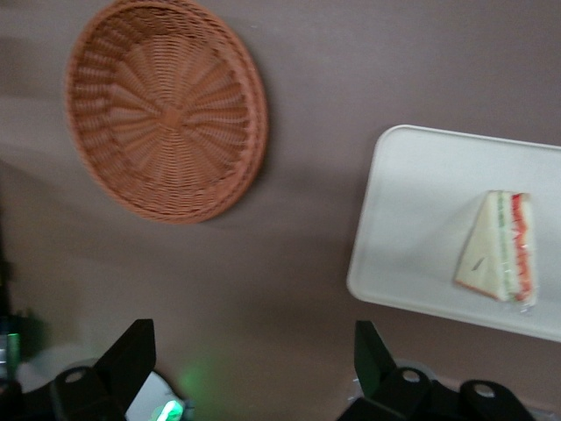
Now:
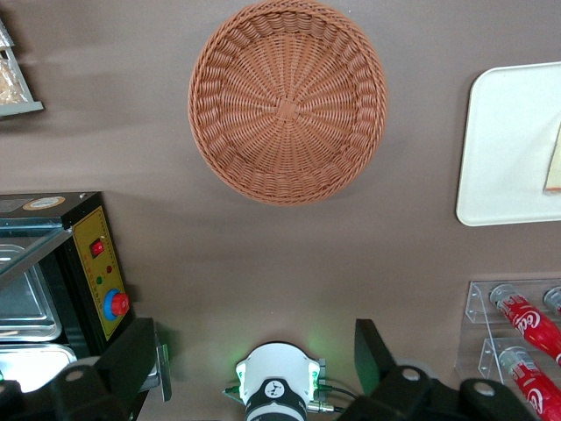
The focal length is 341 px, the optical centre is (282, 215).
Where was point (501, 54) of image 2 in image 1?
[417, 112]
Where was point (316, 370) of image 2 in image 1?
[177, 411]
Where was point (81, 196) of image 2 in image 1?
out of view
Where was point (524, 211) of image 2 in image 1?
[428, 300]
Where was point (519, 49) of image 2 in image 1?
[437, 111]
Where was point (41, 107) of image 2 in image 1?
out of view
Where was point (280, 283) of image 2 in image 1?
[155, 304]
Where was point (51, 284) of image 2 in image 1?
out of view
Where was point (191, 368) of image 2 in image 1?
[57, 368]
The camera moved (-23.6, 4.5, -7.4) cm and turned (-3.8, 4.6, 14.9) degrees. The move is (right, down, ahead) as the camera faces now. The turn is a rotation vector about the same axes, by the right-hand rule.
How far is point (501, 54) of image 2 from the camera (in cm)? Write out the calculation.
Match in image 1: (417, 112)
Lens distortion: small
Corrected for the turn = (417, 112) rotated by (3.8, -4.6, -14.9) degrees = (356, 62)
Parallax in x = 356 - 501 = -145 px
Pixels from centre = 356 - 282 = 74 px
Depth = (focal length × move right - pixels from centre × move ahead) / parallax = (341 × (-23.6) - 74 × (-7.4)) / (-145) = (-8047.6 - (-547.6)) / (-145) = -7500 / (-145) = 51.7 cm
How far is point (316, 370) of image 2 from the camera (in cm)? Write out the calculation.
Match in image 1: (177, 411)
Lens distortion: small
Corrected for the turn = (177, 411) rotated by (3.8, -4.6, -14.9) degrees = (202, 409)
Parallax in x = 202 - 316 = -114 px
Pixels from centre = 202 - 282 = -80 px
Depth = (focal length × move right - pixels from centre × move ahead) / parallax = (341 × (-23.6) - (-80) × (-7.4)) / (-114) = (-8047.6 - 592) / (-114) = -8639.6 / (-114) = 75.8 cm
